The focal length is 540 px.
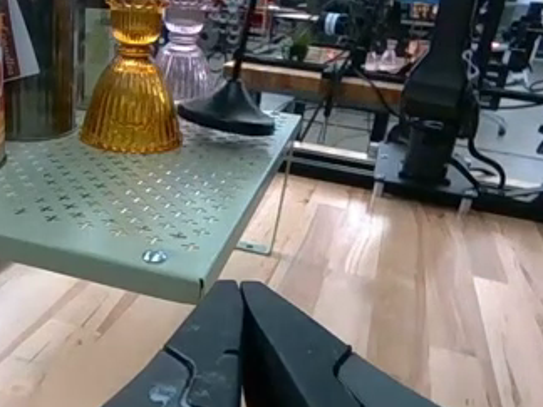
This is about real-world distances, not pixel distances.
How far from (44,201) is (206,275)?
9.2 cm

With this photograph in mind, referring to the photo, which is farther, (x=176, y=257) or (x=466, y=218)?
(x=466, y=218)

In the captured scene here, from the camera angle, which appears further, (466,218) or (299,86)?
(299,86)

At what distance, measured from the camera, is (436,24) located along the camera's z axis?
0.671 metres

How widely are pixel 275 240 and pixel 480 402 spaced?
0.783ft

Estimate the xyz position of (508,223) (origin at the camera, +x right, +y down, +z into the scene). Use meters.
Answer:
(0.278, 0.025, 0.693)

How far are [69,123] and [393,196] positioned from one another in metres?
0.474

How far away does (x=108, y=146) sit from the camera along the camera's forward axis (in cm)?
32.7

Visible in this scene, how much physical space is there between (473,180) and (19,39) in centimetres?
57.4

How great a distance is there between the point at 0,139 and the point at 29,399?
0.152m

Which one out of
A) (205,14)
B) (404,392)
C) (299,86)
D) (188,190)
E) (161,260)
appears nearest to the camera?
(404,392)

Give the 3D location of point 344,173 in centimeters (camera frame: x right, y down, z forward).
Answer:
(9.1, -3.9, 73.0)

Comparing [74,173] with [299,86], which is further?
[299,86]

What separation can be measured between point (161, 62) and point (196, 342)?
36.9cm

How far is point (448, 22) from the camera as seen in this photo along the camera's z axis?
2.177 ft

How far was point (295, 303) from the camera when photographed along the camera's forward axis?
0.449 metres

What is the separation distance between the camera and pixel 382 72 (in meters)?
1.534

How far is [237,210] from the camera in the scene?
0.855 ft

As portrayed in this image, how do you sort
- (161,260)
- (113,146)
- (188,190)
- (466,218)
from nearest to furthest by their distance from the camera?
(161,260), (188,190), (113,146), (466,218)

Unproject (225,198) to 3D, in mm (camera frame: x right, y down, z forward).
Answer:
(-24, -2, 272)

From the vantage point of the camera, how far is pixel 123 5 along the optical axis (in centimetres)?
31.6

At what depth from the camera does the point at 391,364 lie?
0.396 m

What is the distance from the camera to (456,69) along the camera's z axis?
676 mm
